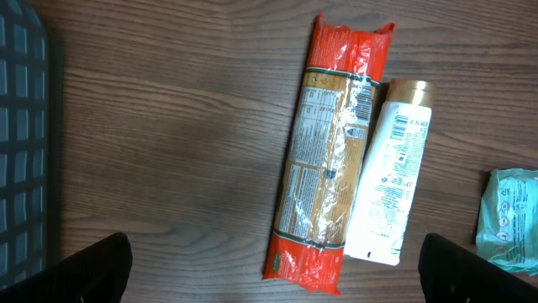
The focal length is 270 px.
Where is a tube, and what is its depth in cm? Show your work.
Pixel: (391, 167)
Endpoints: (370, 260), (410, 80)
Size in the image = sqrt((410 - 370)^2 + (260 - 80)^2) = 184 px
Actual size ≈ 21.0 cm
Depth = focal length * actual size / size in the image = 270 * 21.0 / 184 = 30.8 cm
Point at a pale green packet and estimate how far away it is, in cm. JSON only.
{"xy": [507, 236], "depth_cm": 32.0}
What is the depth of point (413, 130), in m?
0.281
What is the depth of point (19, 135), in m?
0.224
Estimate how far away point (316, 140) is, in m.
0.287
